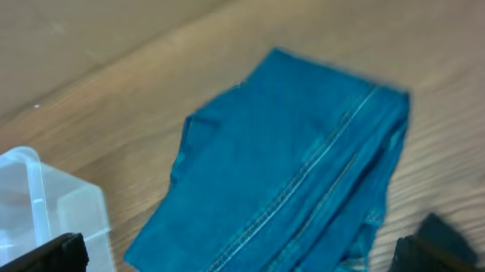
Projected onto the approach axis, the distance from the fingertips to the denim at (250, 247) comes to 183 mm.
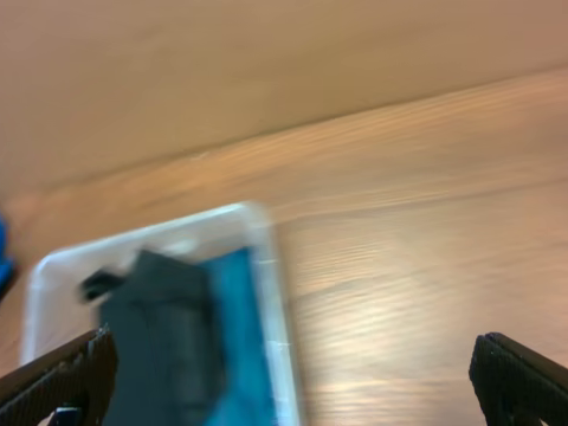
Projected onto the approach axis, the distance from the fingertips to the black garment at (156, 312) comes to 254 mm.
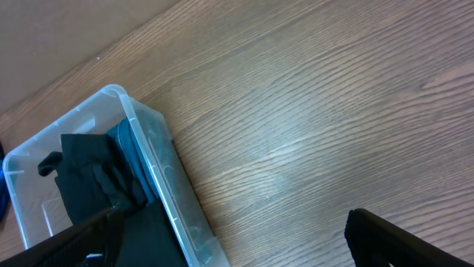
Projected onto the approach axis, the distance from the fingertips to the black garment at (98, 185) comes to 250 mm.
